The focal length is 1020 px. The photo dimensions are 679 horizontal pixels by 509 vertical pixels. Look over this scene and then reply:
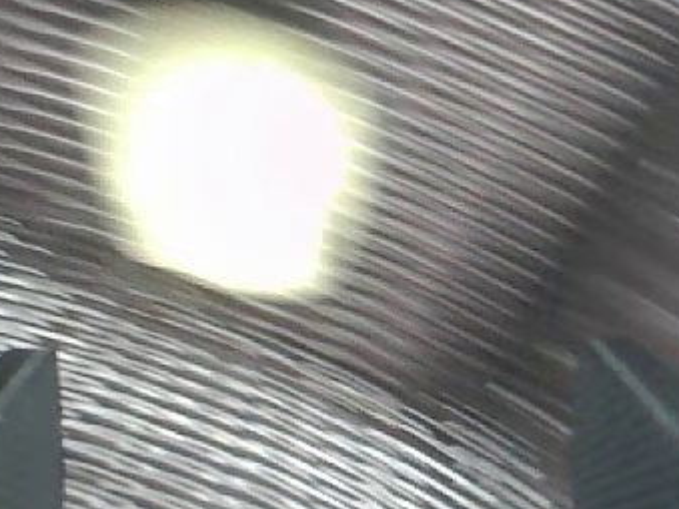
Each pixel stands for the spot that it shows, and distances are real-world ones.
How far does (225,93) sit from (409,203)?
0.057m

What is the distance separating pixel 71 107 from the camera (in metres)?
0.276

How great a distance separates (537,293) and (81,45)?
0.136 m

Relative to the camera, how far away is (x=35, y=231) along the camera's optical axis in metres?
0.282

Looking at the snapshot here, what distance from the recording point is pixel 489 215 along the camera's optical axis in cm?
25.7

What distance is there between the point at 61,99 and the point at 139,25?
3.0 centimetres

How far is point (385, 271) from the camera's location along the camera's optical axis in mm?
264

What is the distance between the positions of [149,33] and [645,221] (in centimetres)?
13.6

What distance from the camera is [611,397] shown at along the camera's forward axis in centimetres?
11.1

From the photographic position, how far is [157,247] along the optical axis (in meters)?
0.279

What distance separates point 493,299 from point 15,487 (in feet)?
0.552

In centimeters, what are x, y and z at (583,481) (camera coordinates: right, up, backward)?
(2.8, -2.6, -12.2)

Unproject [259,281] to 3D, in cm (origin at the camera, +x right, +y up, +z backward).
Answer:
(-2.1, -0.7, -27.3)

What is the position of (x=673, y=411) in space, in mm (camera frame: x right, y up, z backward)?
(32, -15, -101)

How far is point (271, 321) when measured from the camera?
0.894 feet

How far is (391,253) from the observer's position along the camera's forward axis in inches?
10.36

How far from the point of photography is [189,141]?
273 millimetres

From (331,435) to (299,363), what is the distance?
0.065 feet
